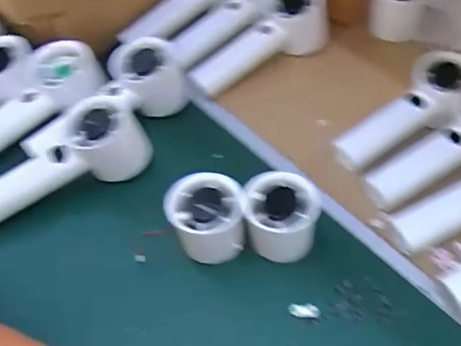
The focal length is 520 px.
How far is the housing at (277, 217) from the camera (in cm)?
42.3
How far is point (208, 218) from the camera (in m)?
0.397
